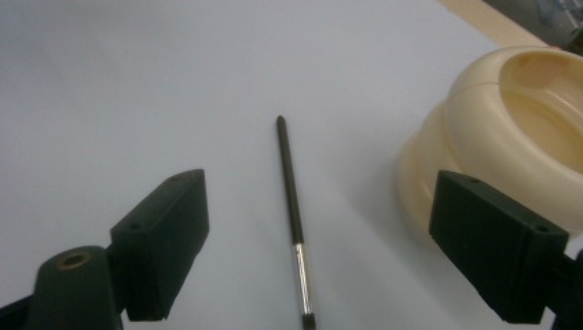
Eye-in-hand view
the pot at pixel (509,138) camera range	12.8 cm
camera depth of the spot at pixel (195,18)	28.3 cm
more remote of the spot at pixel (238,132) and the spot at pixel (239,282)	The spot at pixel (238,132)
